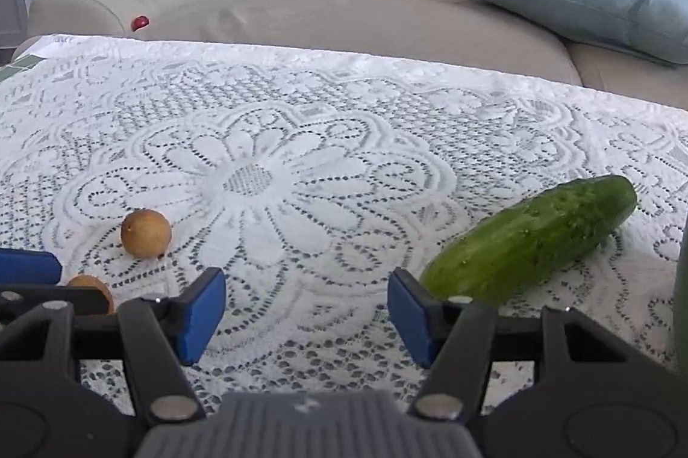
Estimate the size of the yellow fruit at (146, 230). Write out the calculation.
Physical span ≈ 2.5 cm
Edge pixels: (146, 209), (146, 258)
Span in the image = 258 − 209 = 49 px
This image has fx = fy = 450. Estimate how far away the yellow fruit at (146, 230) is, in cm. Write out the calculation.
Depth = focal length × physical span / span in the image = 450 × 2.5 / 49 = 23.0 cm
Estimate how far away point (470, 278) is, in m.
0.168
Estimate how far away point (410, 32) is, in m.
0.578
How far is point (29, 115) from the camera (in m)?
0.401
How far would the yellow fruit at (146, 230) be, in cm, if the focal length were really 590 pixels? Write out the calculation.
Depth = focal length × physical span / span in the image = 590 × 2.5 / 49 = 30.1 cm
